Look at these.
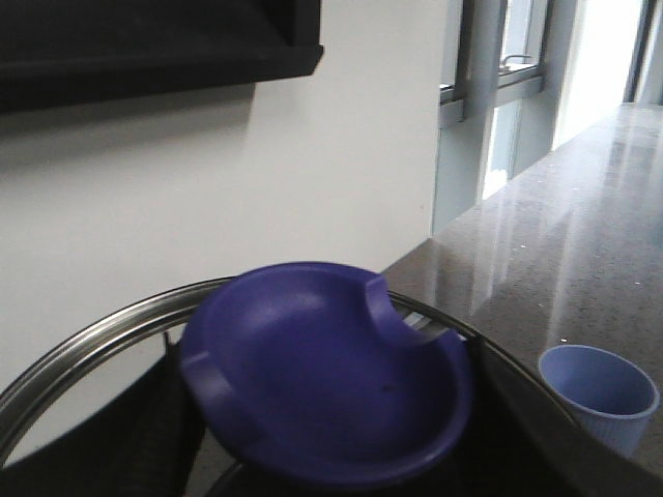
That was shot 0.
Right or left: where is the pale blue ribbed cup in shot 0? right
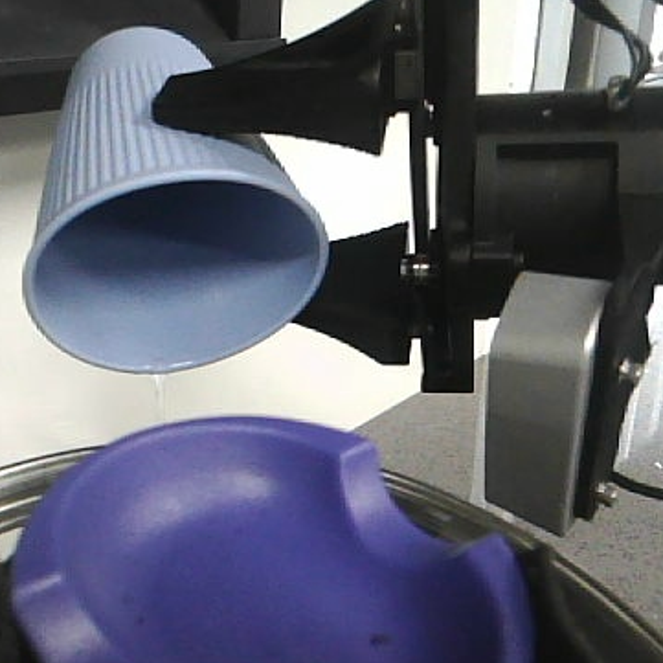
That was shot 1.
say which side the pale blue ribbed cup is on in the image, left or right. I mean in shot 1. left
